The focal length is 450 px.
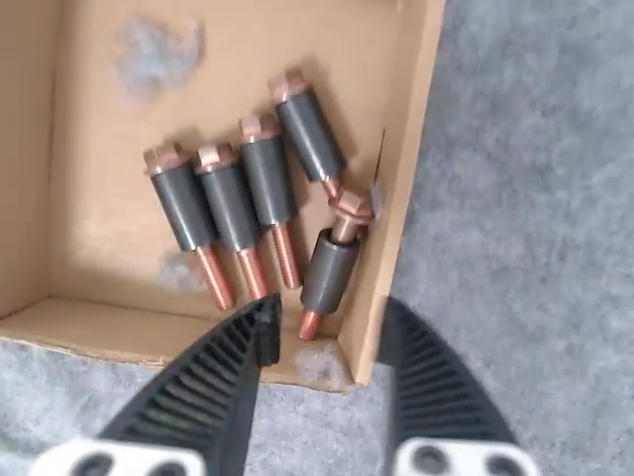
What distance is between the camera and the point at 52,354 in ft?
0.698

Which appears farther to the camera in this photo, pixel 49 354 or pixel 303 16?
pixel 49 354

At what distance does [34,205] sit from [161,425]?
16.0cm

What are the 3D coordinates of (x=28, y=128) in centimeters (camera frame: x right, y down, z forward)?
(-12.3, -4.5, 18.4)

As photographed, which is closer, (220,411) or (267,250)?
(220,411)

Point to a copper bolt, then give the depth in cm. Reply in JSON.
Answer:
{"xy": [213, 278], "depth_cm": 20.0}

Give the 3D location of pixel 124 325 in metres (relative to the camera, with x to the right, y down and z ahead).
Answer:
(-0.087, 0.037, 0.193)

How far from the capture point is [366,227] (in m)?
0.188

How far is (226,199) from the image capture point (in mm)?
186

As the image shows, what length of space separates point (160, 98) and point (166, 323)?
99 mm

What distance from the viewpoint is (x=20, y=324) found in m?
0.180

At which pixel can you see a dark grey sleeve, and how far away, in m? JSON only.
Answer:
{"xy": [183, 208], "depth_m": 0.188}

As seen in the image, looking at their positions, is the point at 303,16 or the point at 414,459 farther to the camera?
the point at 303,16

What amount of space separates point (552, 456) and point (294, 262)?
0.158 m

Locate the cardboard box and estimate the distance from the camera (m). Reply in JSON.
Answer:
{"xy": [411, 119], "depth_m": 0.160}

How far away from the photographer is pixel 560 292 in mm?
210

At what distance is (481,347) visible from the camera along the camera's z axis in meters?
0.212

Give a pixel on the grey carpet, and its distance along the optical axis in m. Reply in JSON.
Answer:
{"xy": [535, 198], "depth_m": 0.204}

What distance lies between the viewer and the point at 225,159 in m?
0.182

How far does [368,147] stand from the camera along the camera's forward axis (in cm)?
20.0

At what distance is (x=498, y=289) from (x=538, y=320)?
0.024 meters
